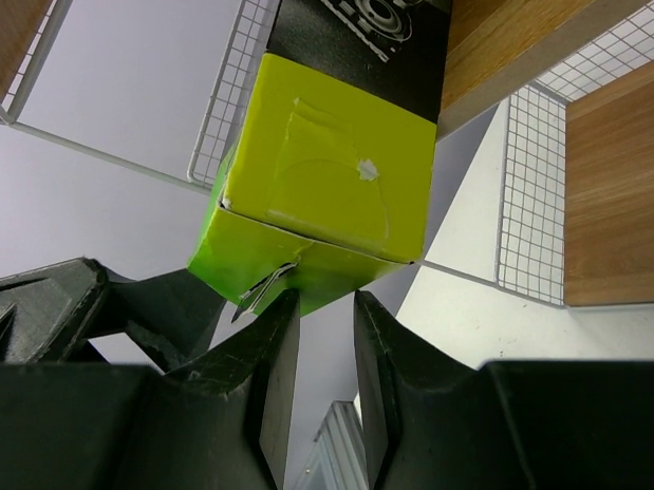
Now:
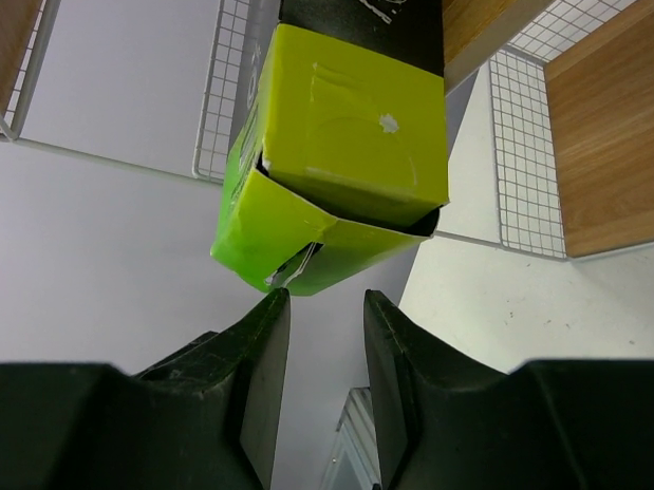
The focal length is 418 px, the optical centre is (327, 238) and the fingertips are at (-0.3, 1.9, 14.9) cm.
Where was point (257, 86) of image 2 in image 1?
[246, 106]
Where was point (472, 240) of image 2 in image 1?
[468, 276]
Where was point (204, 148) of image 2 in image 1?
[202, 152]
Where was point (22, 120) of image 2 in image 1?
[21, 105]
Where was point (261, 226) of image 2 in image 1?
[231, 252]
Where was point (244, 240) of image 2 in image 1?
[215, 262]
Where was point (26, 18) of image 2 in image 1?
[39, 3]
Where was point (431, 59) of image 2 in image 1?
[424, 105]
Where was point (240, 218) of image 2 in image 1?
[209, 244]
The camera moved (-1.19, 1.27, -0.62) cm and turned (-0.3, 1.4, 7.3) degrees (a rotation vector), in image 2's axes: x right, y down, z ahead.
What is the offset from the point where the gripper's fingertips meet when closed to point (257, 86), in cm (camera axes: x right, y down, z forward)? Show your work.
Same point in image 1: (246, 106)
Lens distortion: small
Corrected for the turn = (246, 106) rotated by (0.3, -1.4, -7.3) degrees = (219, 115)
Disparity in x = 219 − 257 = -38 px
Pixels from centre = 219 − 327 = -108 px
Depth = (focal length × move right − pixels from centre × move ahead) ÷ disparity = (418 × (-1.19) − (-108) × (-0.62)) ÷ (-38) = (-497.42 − 66.96) ÷ (-38) = -564.38 ÷ (-38) = 14.9 cm
Right of the camera = (x − centre x) × depth ÷ focal length = (257 − 327) × 14.9 ÷ 418 = -2.5 cm
Down from the camera = (y − centre y) × depth ÷ focal length = (86 − 238) × 14.9 ÷ 418 = -5.4 cm
Offset = (right, down, depth) − fingertips = (-2.5, -5.4, 14.9) − (-0.3, 1.9, 14.9) = (-2.2, -7.3, 0.0) cm
Would the fingertips close on that exact spot? no
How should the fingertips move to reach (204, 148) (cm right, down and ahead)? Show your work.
Same point in image 1: (202, 152)
Lens distortion: small
Corrected for the turn = (202, 152) rotated by (0.3, -1.4, -7.3) degrees = (181, 166)
Disparity in x = 181 − 204 = -23 px
Pixels from centre = 181 − 327 = -146 px
Depth = (focal length × move right − pixels from centre × move ahead) ÷ disparity = (418 × (-1.19) − (-146) × (-0.62)) ÷ (-23) = (-497.42 − 90.52) ÷ (-23) = -587.94 ÷ (-23) = 25.6 cm
Right of the camera = (x − centre x) × depth ÷ focal length = (204 − 327) × 25.6 ÷ 418 = -7.5 cm
Down from the camera = (y − centre y) × depth ÷ focal length = (148 − 238) × 25.6 ÷ 418 = -5.5 cm
Offset = (right, down, depth) − fingertips = (-7.5, -5.5, 25.6) − (-0.3, 1.9, 14.9) = (-7.2, -7.4, 10.7) cm
Would the fingertips close on that exact spot? no
